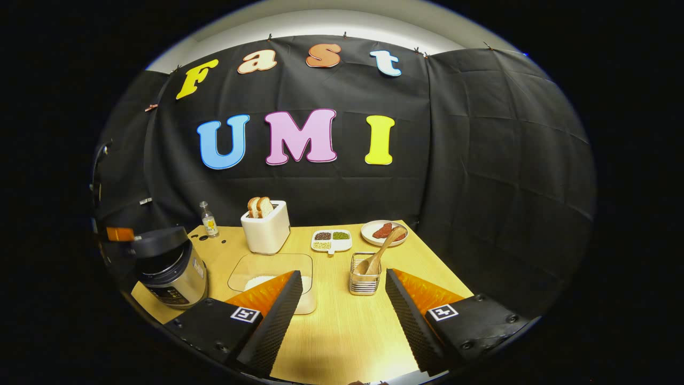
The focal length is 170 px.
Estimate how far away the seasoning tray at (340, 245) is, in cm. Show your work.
True size ≈ 15.8 cm
Edge pixels: (311, 242), (351, 242)
Size in pixels = 351 - 311 = 40 px
Distance = focal length × true size / size in pixels = 170 × 15.8 / 40 = 67.2 cm
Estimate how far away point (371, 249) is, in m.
0.600
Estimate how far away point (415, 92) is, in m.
0.888
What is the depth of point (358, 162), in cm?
89.8
